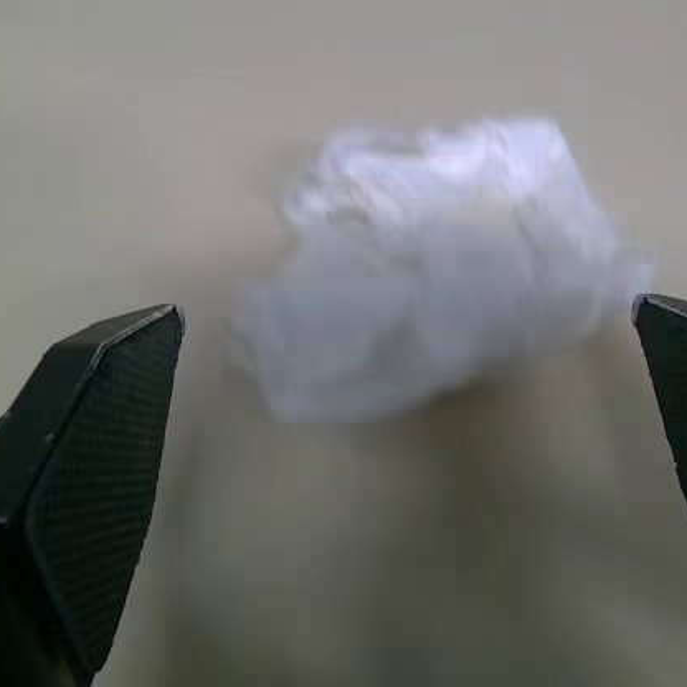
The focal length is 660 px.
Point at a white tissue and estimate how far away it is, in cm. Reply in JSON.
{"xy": [458, 253], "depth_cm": 12.8}
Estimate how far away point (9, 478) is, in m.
0.059
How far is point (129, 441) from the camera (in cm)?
7.9
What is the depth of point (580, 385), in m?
0.118
